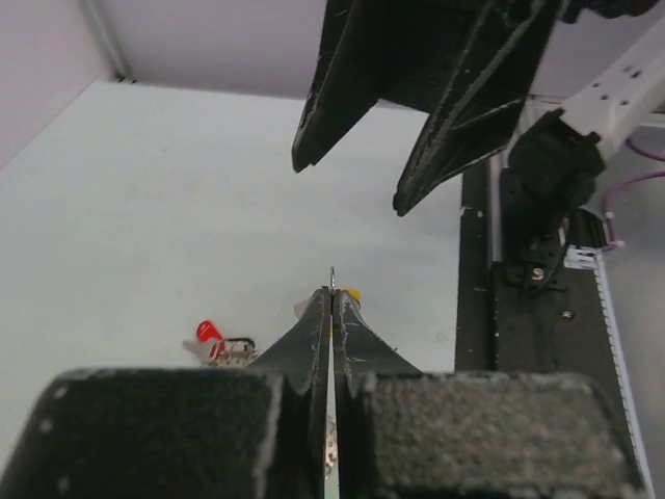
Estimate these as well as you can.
sensor-to-surface at [510, 351] distance:
42.6 cm
more remote of the surface at [647, 450] and the surface at [632, 232]:
the surface at [632, 232]
the surface at [433, 69] depth value:
20.6 cm
the surface at [72, 234] to the surface at [358, 55] depth separation:
34.8 cm
the surface at [586, 81] distance to camera:
68.3 cm
3D distance between the surface at [358, 55] and the surface at [586, 81]:
67.4 cm
